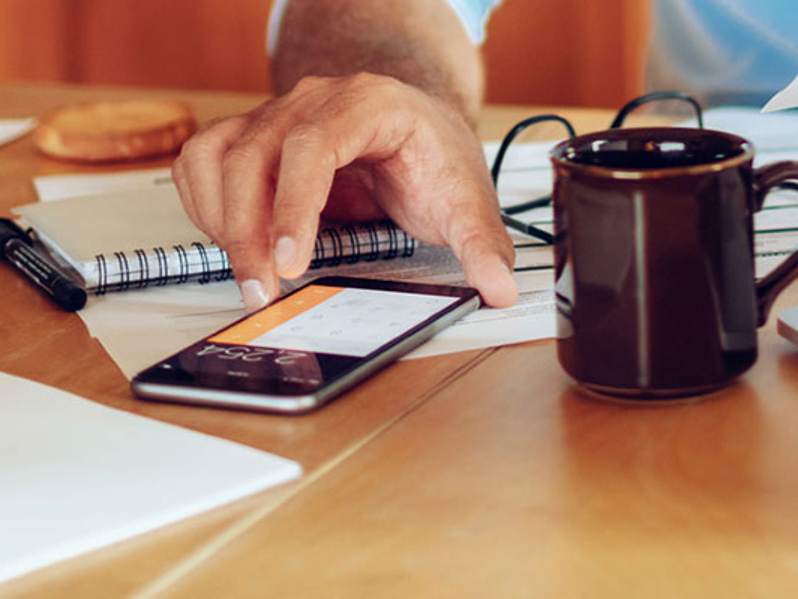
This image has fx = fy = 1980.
Input: From where the camera sits, does the cookie on desk seen at column 114, row 131 lie nearer than the smartphone seen at column 308, row 344? Write 1 for yes and 0 for no.
Output: 0
Input: From where the camera sits, does the surface at column 273, row 200 lie nearer than the dark brown coffee mug seen at column 665, row 257? Write 1 for yes and 0 for no.
Output: 0
Input: From where the camera sits, does the surface at column 627, row 359 lie nearer than the spiral notebook seen at column 170, row 239? Write 1 for yes and 0 for no.
Output: 1
Input: What distance separates the surface at column 351, row 243 from the camera?
Output: Approx. 87 cm.
Input: Based on this photo, what's the distance between the dark brown coffee mug seen at column 665, row 257 and the spiral notebook seen at column 170, row 239?
Output: Approx. 31 cm.
Input: How far into the scene is the surface at column 249, row 158, counting from the camera?
Output: Approx. 80 cm.
Input: Quick check: how far is the smartphone seen at column 308, row 344 from the cookie on desk seen at column 114, row 131?
Output: Approx. 40 cm.
